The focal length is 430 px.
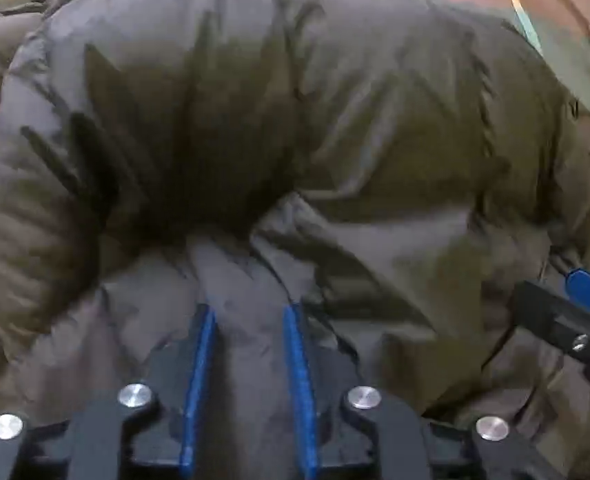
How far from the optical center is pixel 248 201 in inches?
6.22

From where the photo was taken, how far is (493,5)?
0.351 meters

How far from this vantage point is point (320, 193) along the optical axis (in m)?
0.150

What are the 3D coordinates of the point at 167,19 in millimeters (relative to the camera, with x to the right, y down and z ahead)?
(-44, -78, 131)

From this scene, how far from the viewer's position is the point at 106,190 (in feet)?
0.476

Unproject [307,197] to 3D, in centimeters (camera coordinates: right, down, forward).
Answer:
(0.5, -1.5, 15.0)

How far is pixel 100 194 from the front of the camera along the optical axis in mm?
144

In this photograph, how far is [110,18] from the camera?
0.128 metres

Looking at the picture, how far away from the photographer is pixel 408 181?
15.2 centimetres

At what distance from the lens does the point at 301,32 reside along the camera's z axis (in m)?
0.142

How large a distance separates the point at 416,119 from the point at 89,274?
0.135 metres

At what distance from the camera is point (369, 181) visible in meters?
0.148

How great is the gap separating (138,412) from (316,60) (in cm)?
12.6

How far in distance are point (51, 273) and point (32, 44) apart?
9.2 cm

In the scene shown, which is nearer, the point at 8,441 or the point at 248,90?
the point at 8,441

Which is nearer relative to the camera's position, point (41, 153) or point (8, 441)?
point (8, 441)

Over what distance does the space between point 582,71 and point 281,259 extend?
0.457m

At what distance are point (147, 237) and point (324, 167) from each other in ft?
0.239

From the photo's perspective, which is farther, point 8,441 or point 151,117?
point 151,117

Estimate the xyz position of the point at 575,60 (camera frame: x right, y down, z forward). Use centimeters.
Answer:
(33.5, -19.8, 38.1)

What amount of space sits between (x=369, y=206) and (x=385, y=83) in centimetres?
4.5
